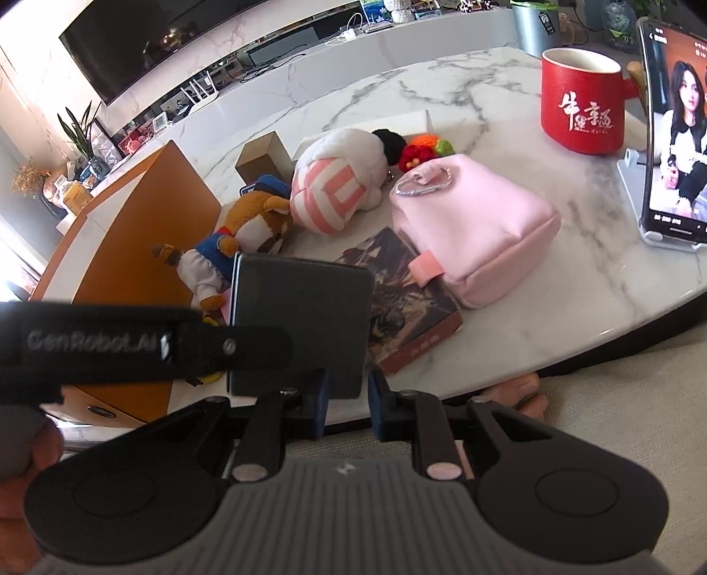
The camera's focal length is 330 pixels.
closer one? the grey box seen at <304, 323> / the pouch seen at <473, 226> the grey box
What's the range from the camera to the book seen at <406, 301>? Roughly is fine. 18 cm
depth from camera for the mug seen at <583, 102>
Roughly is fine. 19 cm
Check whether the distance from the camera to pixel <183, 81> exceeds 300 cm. no
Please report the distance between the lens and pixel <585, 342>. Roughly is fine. 16 cm
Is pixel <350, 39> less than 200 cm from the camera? yes
